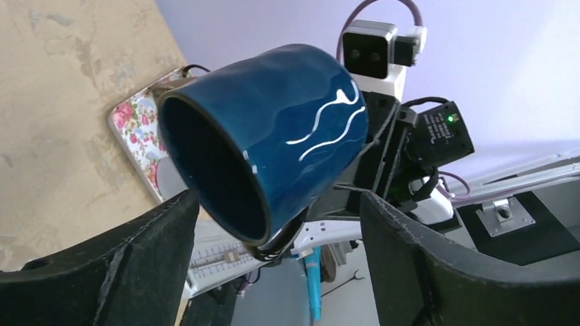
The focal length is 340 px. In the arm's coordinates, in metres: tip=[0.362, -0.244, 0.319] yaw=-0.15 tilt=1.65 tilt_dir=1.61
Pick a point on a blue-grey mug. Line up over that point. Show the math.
Blue-grey mug: at (263, 123)
Going straight down, the gripper lands at: (278, 196)
Gap right in the picture ≈ -0.030 m
Gap up in the picture ≈ 0.013 m
Picture right, in the arm's axes = (cos(yaw), sin(yaw)) = (cos(-0.15), sin(-0.15)) = (0.989, -0.149)
Picture up, in the arm's axes = (-sin(yaw), cos(yaw)) = (0.149, 0.989)
Move = gap right × picture right + gap up × picture up = -0.030 × (0.989, -0.149) + 0.013 × (0.149, 0.989) = (-0.028, 0.017) m
New position = tip + move = (0.362, -0.244) + (-0.028, 0.017) = (0.334, -0.227) m
Length of the move = √((-0.028)² + 0.017²) = 0.033 m
Lined up before moving (within 0.02 m)? 0.033 ≥ 0.02, so no
